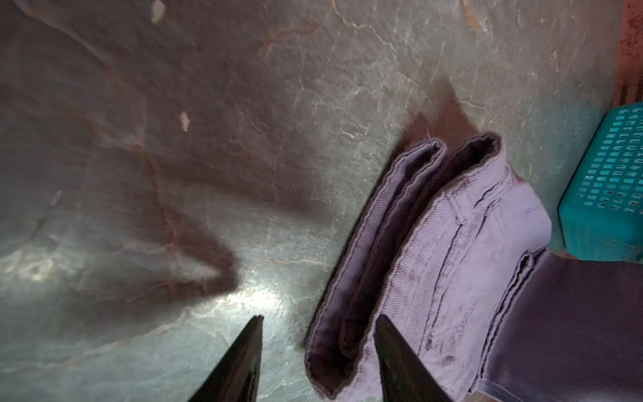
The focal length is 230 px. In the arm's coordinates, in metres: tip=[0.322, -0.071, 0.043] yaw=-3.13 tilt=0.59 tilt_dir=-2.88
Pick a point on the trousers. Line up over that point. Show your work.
Trousers: pixel (452, 261)
Going straight down, the gripper lands at: (288, 284)
Error right in the image ≈ 0.116 m
Error up in the image ≈ -0.013 m, ignoring height (the point only appears above the landing spot because of the viewpoint)
Image right, in the arm's axes = (cos(yaw), sin(yaw)) = (cos(-3.13), sin(-3.13)) = (-1.000, -0.012)
Image up, in the arm's axes = (-sin(yaw), cos(yaw)) = (0.012, -1.000)
Move = error right × image right + error up × image up = 0.116 × (-1.000, -0.012) + (-0.013) × (0.012, -1.000) = (-0.116, 0.012) m
New position = tip + move = (0.322, -0.071) + (-0.116, 0.012) = (0.206, -0.059) m
Length of the move = √((-0.116)² + 0.012²) = 0.117 m
Already lined up (within 0.02 m)? 0.117 ≥ 0.02, so no
